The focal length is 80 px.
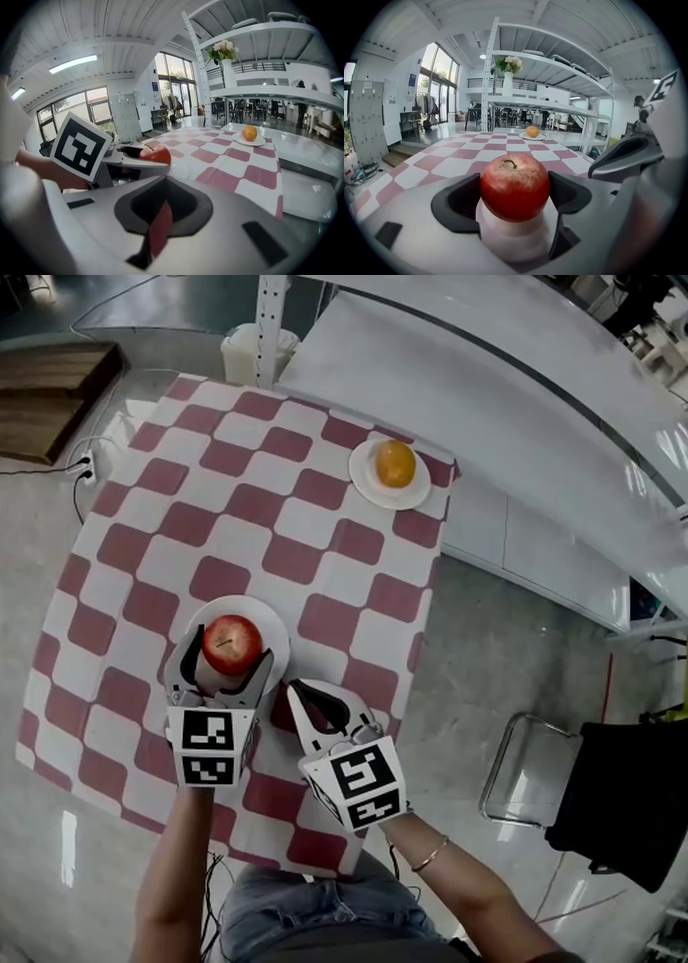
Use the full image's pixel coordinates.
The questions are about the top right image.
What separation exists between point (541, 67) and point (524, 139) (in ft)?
2.779

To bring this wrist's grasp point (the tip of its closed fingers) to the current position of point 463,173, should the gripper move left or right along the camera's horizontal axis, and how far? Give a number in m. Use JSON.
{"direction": "left", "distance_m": 0.125}

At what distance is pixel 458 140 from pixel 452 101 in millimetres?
5724

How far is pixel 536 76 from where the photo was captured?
3.205 ft

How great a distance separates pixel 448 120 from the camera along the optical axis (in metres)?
3.965

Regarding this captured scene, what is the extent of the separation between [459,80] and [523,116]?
4.942 metres

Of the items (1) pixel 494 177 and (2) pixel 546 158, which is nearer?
(1) pixel 494 177

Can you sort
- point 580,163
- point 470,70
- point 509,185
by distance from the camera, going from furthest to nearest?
point 470,70 > point 580,163 > point 509,185

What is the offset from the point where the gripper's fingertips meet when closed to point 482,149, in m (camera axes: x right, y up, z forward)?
(-0.130, 0.004, 0.171)

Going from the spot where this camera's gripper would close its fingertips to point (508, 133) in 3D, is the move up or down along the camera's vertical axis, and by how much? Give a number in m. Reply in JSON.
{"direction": "up", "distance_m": 0.067}

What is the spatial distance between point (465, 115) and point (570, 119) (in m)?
6.312

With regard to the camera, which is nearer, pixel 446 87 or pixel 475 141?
pixel 475 141

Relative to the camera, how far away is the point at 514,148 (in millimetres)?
311

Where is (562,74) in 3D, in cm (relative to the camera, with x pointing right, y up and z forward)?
(56.9, 76.2, 77.6)

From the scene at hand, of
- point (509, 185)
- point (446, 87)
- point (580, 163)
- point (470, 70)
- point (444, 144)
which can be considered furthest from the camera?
point (470, 70)

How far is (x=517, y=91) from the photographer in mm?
5450

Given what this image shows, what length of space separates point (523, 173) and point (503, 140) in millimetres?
331

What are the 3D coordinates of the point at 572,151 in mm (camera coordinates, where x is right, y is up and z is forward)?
(232, -65, 291)

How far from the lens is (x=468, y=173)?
0.156 meters

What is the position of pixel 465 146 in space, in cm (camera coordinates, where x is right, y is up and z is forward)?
(-20.3, -4.0, 29.8)

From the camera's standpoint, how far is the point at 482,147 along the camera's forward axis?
0.994 ft

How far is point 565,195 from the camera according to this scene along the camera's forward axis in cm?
6.3

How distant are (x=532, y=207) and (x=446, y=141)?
1.408ft

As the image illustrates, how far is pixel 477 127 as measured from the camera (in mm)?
3227

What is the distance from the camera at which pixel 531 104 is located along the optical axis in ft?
2.339

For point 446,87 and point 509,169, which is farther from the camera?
point 446,87

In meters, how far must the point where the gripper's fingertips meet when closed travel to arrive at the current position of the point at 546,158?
0.162
